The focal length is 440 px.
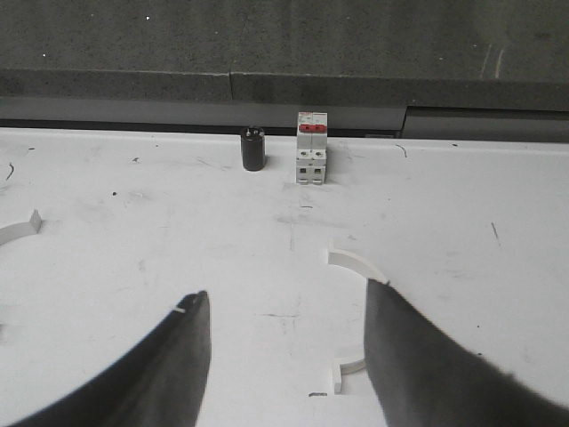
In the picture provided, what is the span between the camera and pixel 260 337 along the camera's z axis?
39.8 centimetres

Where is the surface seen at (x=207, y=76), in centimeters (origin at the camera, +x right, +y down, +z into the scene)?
(-9.1, -15.5, 53.7)

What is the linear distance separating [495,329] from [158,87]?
1.512ft

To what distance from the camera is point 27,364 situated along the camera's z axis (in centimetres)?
38.3

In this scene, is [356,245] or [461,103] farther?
[461,103]

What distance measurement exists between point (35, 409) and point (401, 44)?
0.567 metres

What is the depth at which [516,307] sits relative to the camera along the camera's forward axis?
16.36 inches

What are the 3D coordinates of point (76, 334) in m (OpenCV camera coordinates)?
(-0.188, 0.119, 0.403)

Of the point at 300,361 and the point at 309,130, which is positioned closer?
the point at 300,361

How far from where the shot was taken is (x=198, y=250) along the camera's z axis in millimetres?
469

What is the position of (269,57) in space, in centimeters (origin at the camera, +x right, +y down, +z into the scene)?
(-1.6, -18.6, 56.2)

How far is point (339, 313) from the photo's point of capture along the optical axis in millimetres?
414

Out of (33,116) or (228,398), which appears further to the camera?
(33,116)

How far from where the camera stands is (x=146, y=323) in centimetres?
41.0

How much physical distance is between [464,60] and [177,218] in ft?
1.315

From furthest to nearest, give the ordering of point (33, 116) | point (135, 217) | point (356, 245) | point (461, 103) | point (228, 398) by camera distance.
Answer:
point (33, 116)
point (461, 103)
point (135, 217)
point (356, 245)
point (228, 398)

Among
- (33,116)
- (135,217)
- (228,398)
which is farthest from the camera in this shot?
(33,116)

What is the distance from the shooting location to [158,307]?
42.1 cm

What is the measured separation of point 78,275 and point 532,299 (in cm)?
44.7

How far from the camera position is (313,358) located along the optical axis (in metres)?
0.384

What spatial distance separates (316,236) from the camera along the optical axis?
0.480 metres

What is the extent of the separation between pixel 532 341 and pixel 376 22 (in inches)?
18.03

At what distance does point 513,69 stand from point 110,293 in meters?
0.519
